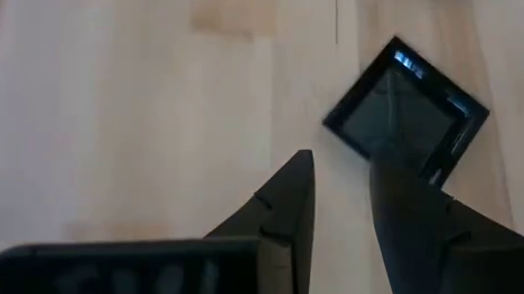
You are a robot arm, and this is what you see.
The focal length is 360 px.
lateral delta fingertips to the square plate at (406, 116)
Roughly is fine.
36 millimetres right.

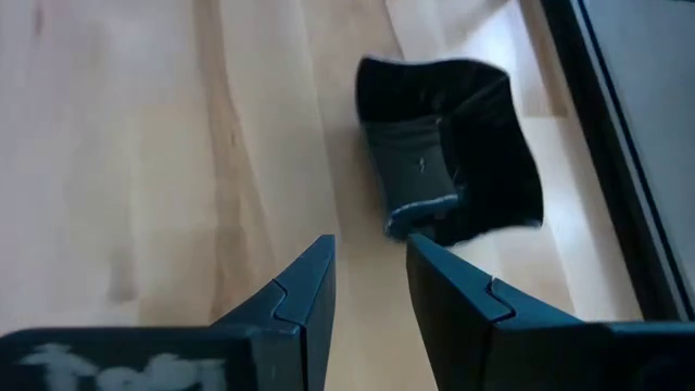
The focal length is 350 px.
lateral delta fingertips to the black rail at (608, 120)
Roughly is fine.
161 millimetres right.

